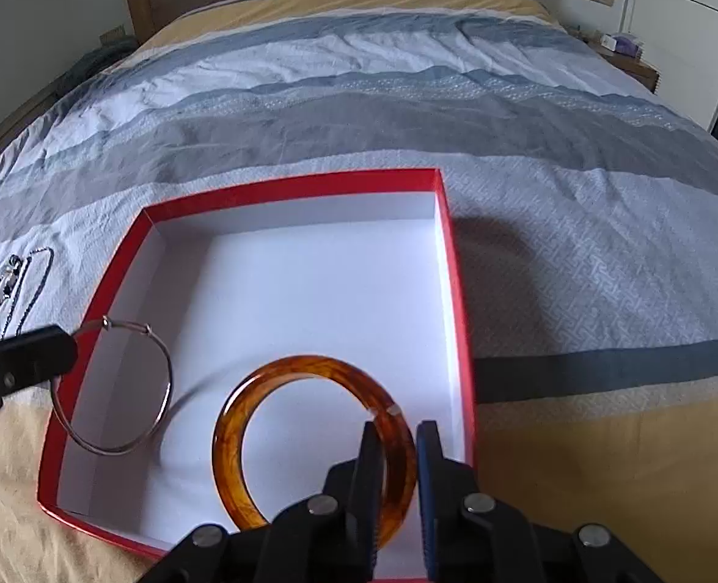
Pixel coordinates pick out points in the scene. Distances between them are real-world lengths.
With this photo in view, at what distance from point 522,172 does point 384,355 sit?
0.189m

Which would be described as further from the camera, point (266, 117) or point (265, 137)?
point (266, 117)

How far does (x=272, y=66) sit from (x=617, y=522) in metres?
0.692

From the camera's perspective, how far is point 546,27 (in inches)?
31.88

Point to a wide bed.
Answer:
[406, 124]

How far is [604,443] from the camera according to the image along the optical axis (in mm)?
135

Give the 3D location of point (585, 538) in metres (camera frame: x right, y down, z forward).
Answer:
(0.044, 0.048, 0.052)

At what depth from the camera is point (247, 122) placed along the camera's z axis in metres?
0.375

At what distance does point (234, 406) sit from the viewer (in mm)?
127

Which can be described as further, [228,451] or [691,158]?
[691,158]

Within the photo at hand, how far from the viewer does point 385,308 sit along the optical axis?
0.198m

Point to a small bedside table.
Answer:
(632,60)

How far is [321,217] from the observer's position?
23.9 centimetres

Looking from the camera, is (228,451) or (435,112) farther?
(435,112)

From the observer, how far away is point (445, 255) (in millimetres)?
182

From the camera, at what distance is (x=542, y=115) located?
1.109 ft

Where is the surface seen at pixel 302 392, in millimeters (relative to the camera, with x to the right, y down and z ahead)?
(-27, 48, 173)

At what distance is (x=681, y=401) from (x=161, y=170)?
1.487 feet

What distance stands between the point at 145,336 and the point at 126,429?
60mm
